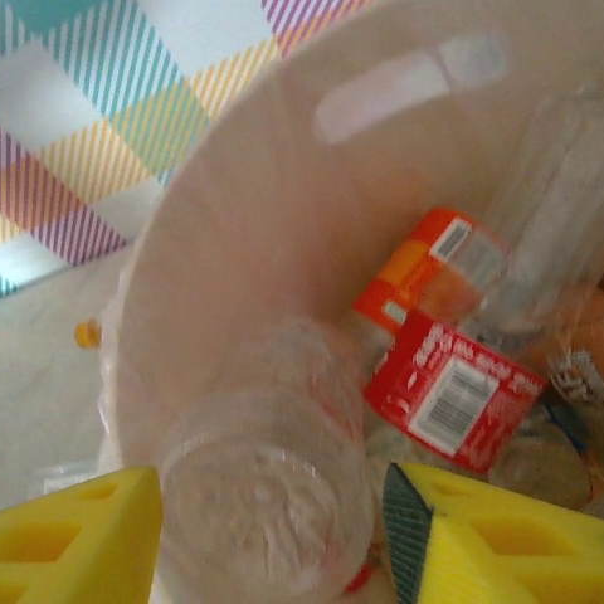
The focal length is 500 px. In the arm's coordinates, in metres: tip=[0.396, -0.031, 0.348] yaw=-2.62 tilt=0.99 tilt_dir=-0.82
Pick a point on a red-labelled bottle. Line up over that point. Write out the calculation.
Red-labelled bottle: at (453, 391)
Going straight down, the gripper lands at: (416, 549)
Gap right in the picture ≈ 0.039 m
Gap up in the picture ≈ 0.047 m
Picture right, in the arm's axes = (cos(yaw), sin(yaw)) = (cos(-2.62), sin(-2.62)) = (-0.867, -0.498)
Picture up, in the arm's axes = (-sin(yaw), cos(yaw)) = (0.498, -0.867)
Move = gap right * picture right + gap up * picture up = 0.039 * (-0.867, -0.498) + 0.047 * (0.498, -0.867) = (-0.010, -0.060) m
New position = tip + move = (0.396, -0.031) + (-0.010, -0.060) = (0.386, -0.091) m
Distance to move = sqrt((-0.010)^2 + (-0.060)^2) = 0.061 m
Lined up before the move (within 0.02 m)? 0.061 >= 0.02, so no
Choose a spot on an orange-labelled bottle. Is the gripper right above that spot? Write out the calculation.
Orange-labelled bottle: at (415, 271)
Going straight down, the gripper lands at: (416, 549)
Gap right in the picture ≈ 0.033 m
Gap up in the picture ≈ 0.128 m
Picture right, in the arm's axes = (cos(yaw), sin(yaw)) = (cos(-2.62), sin(-2.62)) = (-0.867, -0.498)
Picture up, in the arm's axes = (-sin(yaw), cos(yaw)) = (0.498, -0.867)
Move = gap right * picture right + gap up * picture up = 0.033 * (-0.867, -0.498) + 0.128 * (0.498, -0.867) = (0.035, -0.127) m
New position = tip + move = (0.396, -0.031) + (0.035, -0.127) = (0.431, -0.158) m
Distance to move = sqrt(0.035^2 + (-0.127)^2) = 0.132 m
Lined up (within 0.02 m)? 0.132 >= 0.02, so no
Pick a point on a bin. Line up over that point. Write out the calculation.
Bin: at (246, 214)
Going straight down, the gripper lands at: (416, 549)
Gap right in the picture ≈ -0.036 m
Gap up in the picture ≈ 0.129 m
Picture right, in the arm's axes = (cos(yaw), sin(yaw)) = (cos(-2.62), sin(-2.62)) = (-0.867, -0.498)
Picture up, in the arm's axes = (-sin(yaw), cos(yaw)) = (0.498, -0.867)
Move = gap right * picture right + gap up * picture up = -0.036 * (-0.867, -0.498) + 0.129 * (0.498, -0.867) = (0.095, -0.094) m
New position = tip + move = (0.396, -0.031) + (0.095, -0.094) = (0.491, -0.125) m
Distance to move = sqrt(0.095^2 + (-0.094)^2) = 0.134 m
Lined up before the move (within 0.02 m)? 0.134 >= 0.02, so no
